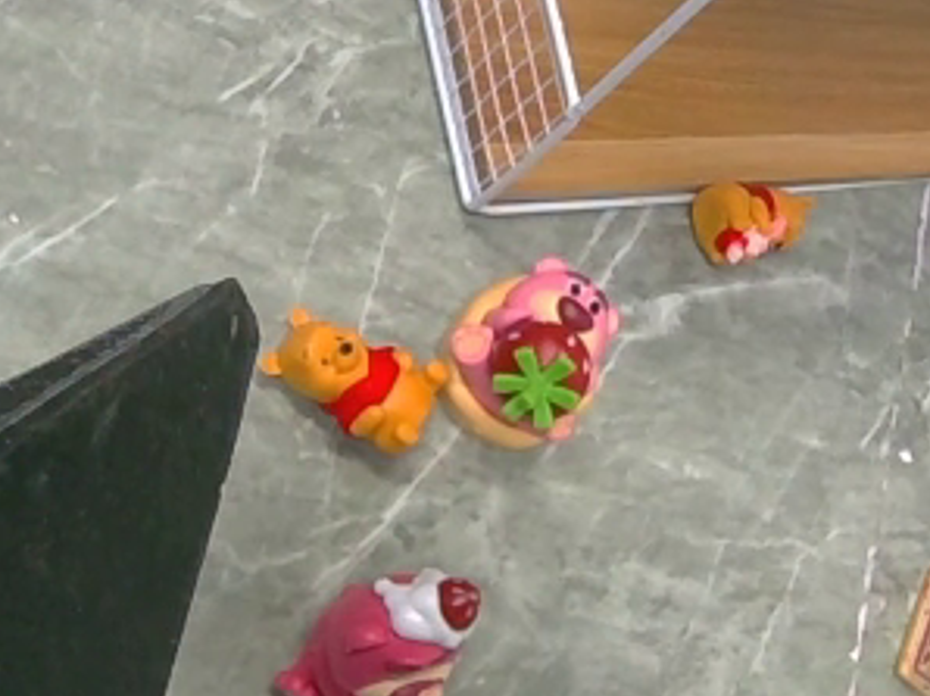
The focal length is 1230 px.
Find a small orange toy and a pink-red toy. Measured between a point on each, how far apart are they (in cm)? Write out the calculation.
Small orange toy: at (741, 223), depth ≈ 46.7 cm
Pink-red toy: at (376, 656), depth ≈ 31.4 cm
Difference across the image ≈ 15.0 cm
Depth difference = 46.7 − 31.4 = 15.3 cm
Distance = √(difference across the image² + depth difference²) = √(15.0² + 15.3²) = 21.4 cm
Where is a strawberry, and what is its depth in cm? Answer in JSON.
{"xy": [535, 348], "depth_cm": 37.3}
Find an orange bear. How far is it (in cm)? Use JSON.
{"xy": [360, 376], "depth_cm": 36.9}
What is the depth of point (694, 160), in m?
0.483
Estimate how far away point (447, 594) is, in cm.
31.7
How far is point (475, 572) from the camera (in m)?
0.388
